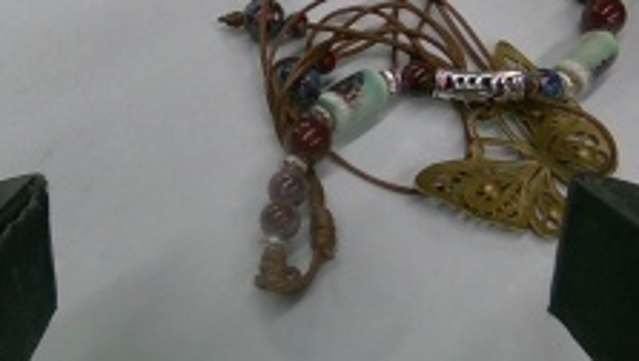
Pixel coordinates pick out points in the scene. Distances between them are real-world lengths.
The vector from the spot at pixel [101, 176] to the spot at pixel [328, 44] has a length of 59 mm.
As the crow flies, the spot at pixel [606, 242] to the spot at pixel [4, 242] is 78 mm.
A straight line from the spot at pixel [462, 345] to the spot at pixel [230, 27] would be 89 mm long.
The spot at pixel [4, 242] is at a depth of 73 mm.
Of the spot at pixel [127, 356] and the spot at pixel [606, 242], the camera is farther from the spot at pixel [127, 356].
